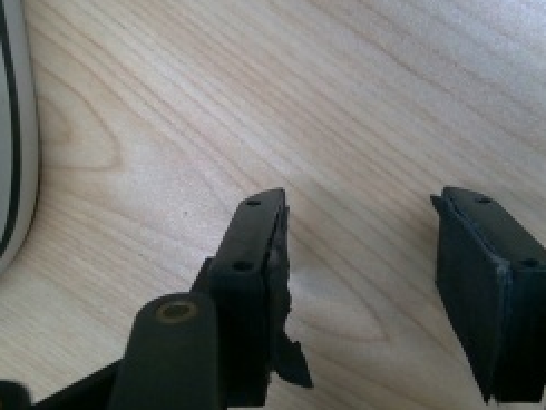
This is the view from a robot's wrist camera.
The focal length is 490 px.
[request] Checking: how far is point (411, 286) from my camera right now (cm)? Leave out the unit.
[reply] 11.2
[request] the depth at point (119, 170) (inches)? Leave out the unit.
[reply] 4.7
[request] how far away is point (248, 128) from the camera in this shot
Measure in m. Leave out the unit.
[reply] 0.113
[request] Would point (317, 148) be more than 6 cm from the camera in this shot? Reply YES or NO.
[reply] YES
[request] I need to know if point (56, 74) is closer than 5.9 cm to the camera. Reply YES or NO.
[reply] NO
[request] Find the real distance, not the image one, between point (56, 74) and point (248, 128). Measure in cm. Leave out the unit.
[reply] 4.7
